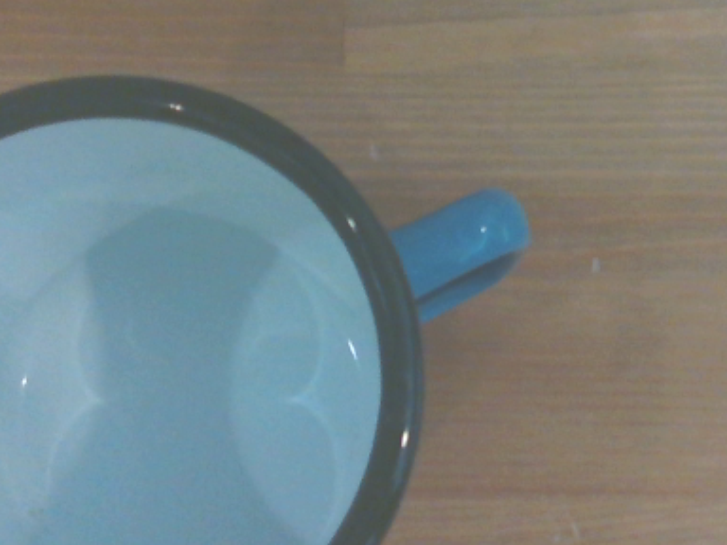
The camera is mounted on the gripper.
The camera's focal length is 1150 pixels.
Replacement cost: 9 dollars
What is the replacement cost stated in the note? The replacement cost is 9 dollars.
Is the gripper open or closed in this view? No gripper fingers or jaws are visible in the photo, so it can't be told.
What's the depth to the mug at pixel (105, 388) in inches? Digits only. 9.3
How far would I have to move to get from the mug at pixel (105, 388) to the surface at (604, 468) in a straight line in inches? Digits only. 4.1
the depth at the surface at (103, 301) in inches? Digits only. 9.4
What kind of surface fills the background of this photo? It is a brown surface with visible wood grain.
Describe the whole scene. A blue mug with a dark, glossy rim is seen from above, cut off by the left and bottom edges of the photo. Its interior is pale blue and looks empty, with shadows and curved reflections inside. A brighter blue handle sticks out to the right over a brown wood-grain surface.
